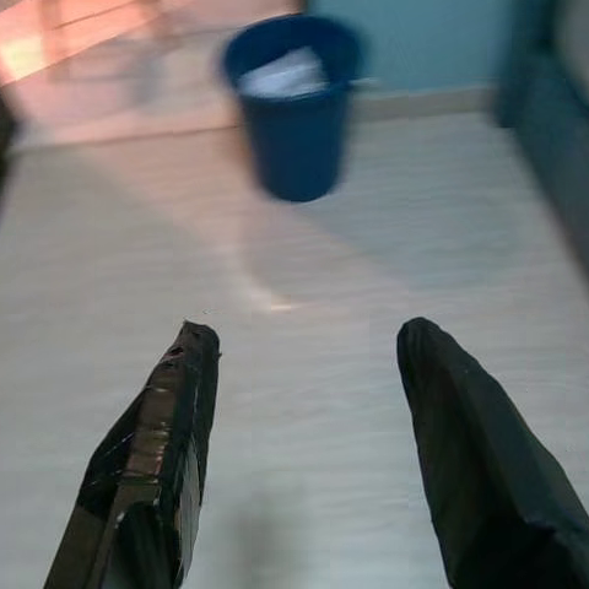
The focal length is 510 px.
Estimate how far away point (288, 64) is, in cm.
105.6
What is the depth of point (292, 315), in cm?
94.2
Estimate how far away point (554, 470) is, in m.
0.065
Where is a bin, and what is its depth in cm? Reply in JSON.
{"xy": [293, 103], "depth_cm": 87.7}
